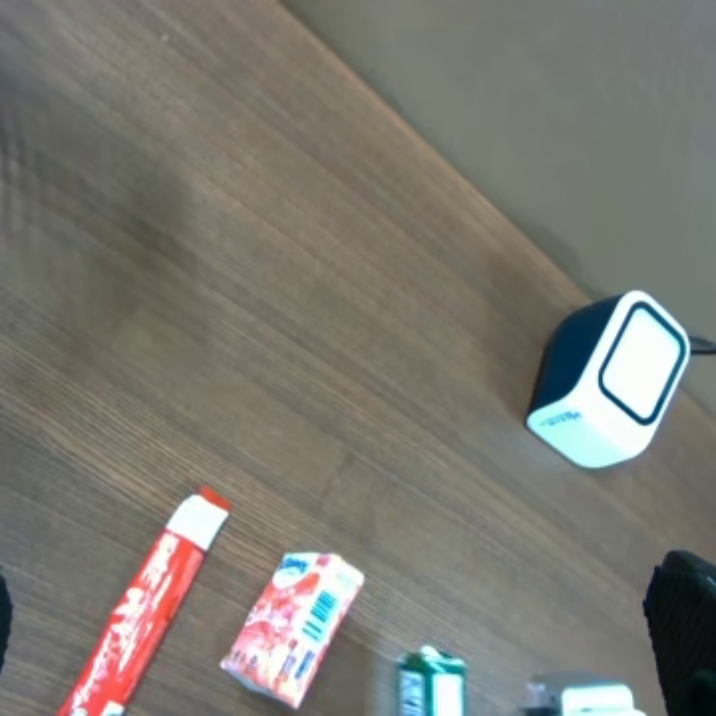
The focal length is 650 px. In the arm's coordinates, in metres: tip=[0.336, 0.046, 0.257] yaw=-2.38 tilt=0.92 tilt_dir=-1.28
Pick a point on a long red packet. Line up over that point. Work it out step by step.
Long red packet: pixel (146, 607)
Spot straight below the gripper: (44, 579)
Offset right in the image ~ 0.049 m
Offset up in the image ~ -0.014 m
Image right, in the arm's axes = (cos(yaw), sin(yaw)) = (cos(-2.38), sin(-2.38)) = (-0.724, -0.690)
Image up, in the arm's axes = (-sin(yaw), cos(yaw)) = (0.690, -0.724)
Move = offset right * image right + offset up * image up = 0.049 * (-0.724, -0.690) + (-0.014) * (0.690, -0.724) = (-0.045, -0.024) m
New position = tip + move = (0.336, 0.046) + (-0.045, -0.024) = (0.291, 0.022) m
Distance to move = sqrt((-0.045)**2 + (-0.024)**2) = 0.051 m
Already lined up (within 0.02 m)? 0.051 >= 0.02, so no
